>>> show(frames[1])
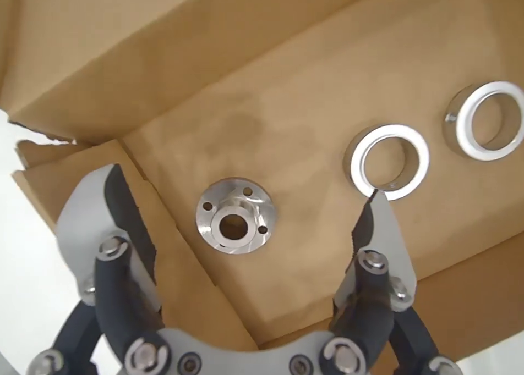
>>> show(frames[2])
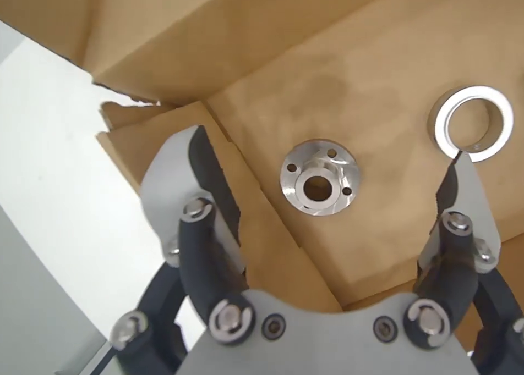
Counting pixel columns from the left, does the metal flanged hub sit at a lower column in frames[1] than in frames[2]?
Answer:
yes
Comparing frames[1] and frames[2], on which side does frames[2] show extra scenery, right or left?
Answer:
left
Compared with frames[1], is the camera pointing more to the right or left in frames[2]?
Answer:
left
